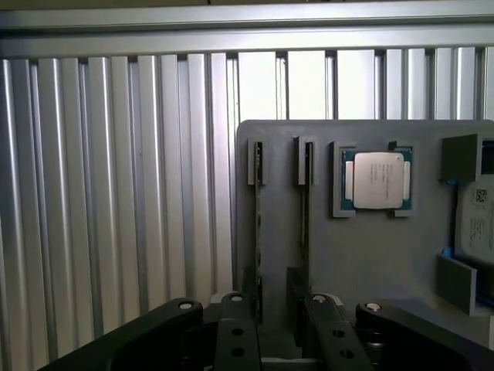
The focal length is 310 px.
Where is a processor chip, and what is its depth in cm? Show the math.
Pixel: (378, 170)
Opposite edges: (379, 152), (379, 208)
Span in pixels = 208 − 152 = 56 px
Actual span ≈ 4.2 cm
Distance from the camera = focal length × actual span ÷ span in pixels = 310 × 4.2 ÷ 56 = 23.2 cm
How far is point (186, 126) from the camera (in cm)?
25.2
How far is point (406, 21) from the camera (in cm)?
24.6
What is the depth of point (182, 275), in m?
0.26
